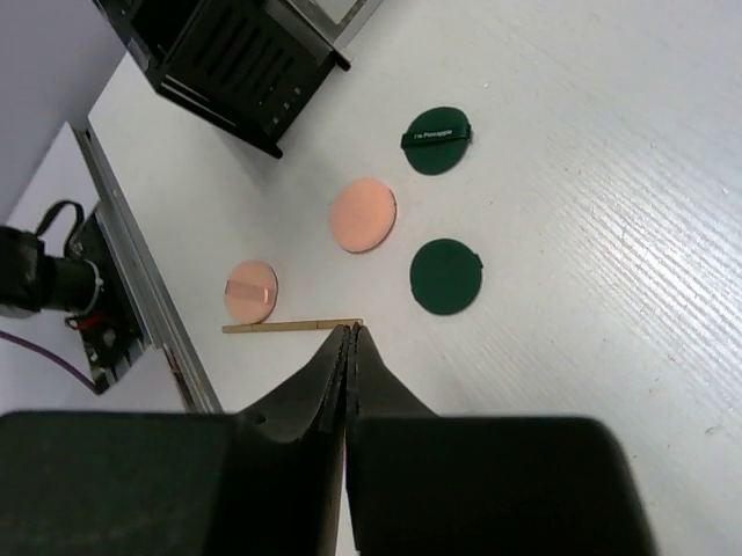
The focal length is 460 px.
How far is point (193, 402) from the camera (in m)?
0.443
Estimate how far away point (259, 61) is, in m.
0.362
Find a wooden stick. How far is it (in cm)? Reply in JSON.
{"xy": [297, 324], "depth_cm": 38.2}
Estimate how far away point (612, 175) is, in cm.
27.4
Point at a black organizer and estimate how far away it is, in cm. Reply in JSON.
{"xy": [244, 63], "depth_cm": 35.5}
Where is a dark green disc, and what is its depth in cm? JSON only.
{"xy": [446, 269], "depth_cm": 31.7}
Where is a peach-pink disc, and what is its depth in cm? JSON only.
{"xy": [364, 209], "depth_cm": 36.1}
